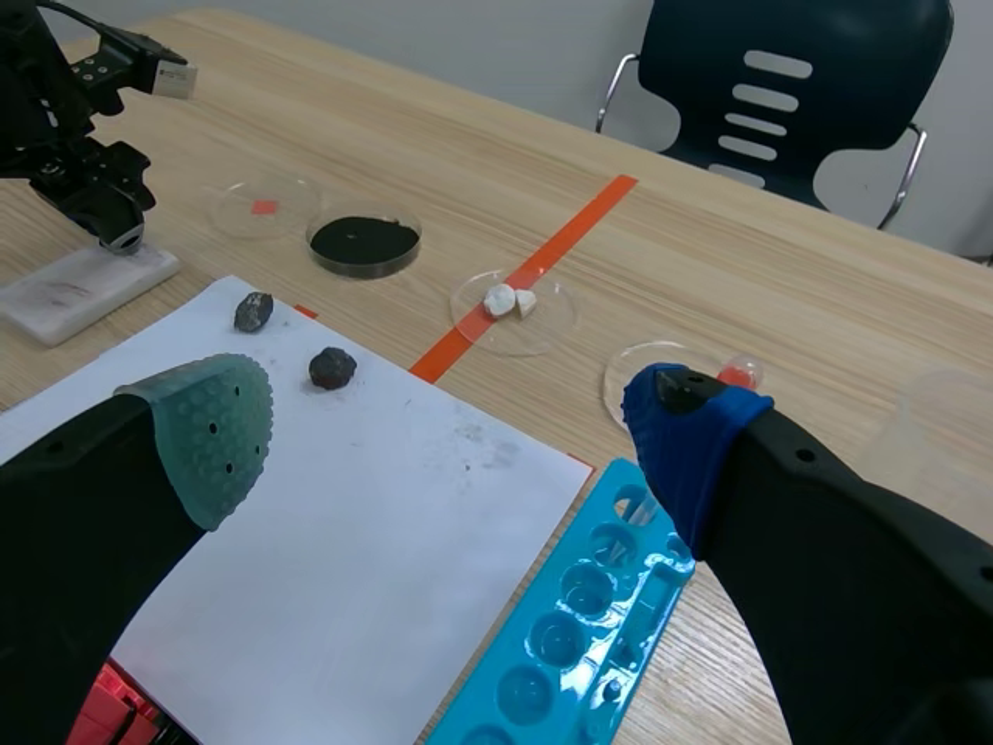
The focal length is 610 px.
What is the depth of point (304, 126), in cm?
60.2
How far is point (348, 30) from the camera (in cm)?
126.3
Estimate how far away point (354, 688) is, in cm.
26.1
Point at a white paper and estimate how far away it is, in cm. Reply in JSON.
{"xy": [321, 620], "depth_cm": 28.0}
